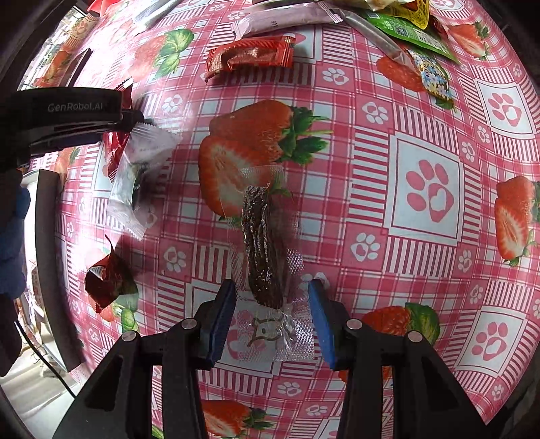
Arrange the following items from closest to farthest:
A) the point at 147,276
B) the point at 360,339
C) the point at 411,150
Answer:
the point at 360,339
the point at 411,150
the point at 147,276

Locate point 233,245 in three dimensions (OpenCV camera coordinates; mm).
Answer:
(-26, 10, 137)

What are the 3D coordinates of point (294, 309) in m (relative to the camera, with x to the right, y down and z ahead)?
(0.014, 0.050, 0.127)

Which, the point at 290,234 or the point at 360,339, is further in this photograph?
the point at 290,234

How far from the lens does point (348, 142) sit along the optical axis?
12.1 cm

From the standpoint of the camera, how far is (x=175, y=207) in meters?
0.139

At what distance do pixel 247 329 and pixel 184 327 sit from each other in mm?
74

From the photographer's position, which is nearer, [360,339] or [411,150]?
[360,339]

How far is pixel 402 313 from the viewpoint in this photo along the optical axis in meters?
0.122

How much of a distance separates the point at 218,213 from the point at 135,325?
0.439ft

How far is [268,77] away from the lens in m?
0.124

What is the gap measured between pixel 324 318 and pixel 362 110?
133 mm

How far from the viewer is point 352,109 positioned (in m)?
0.119

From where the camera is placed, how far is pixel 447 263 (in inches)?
4.55

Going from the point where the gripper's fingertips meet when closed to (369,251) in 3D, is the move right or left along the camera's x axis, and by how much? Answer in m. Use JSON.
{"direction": "right", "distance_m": 0.062}

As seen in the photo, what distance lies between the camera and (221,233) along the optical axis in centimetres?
13.7

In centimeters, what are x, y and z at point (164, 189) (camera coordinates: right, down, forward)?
(-8.2, -3.1, 14.1)

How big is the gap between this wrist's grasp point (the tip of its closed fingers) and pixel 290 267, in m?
0.017

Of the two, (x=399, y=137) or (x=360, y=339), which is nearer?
(x=360, y=339)

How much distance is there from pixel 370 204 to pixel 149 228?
16.0 centimetres

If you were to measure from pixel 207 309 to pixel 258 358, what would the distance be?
0.255 ft

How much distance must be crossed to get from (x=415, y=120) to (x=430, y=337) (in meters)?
0.172

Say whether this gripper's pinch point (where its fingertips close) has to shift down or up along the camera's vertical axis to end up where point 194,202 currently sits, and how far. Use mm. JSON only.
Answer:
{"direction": "up", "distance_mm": 56}

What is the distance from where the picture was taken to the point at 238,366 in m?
0.137

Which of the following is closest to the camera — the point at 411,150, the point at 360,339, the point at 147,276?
the point at 360,339

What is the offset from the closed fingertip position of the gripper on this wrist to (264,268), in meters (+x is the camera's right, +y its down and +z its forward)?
(-0.006, -0.013, 0.001)

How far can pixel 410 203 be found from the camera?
118 mm
